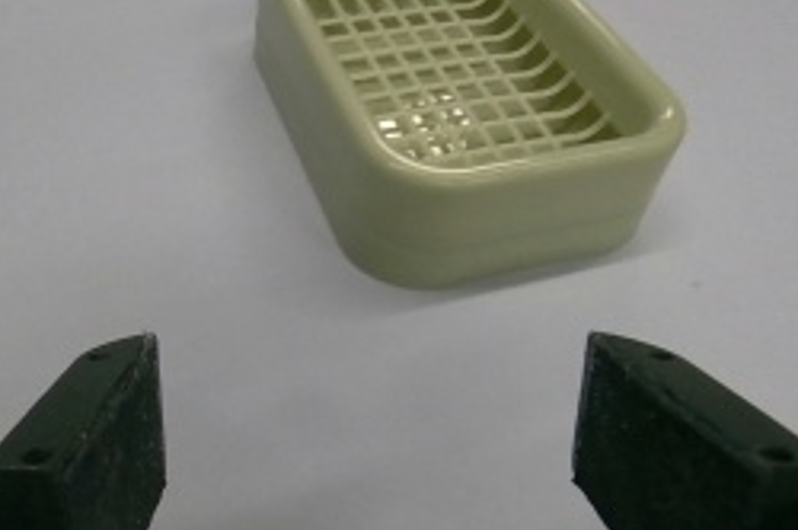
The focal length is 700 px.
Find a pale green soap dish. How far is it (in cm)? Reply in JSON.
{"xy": [486, 126], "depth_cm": 18.5}
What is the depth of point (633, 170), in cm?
16.2
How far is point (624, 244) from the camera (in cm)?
18.3
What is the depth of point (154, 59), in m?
0.224
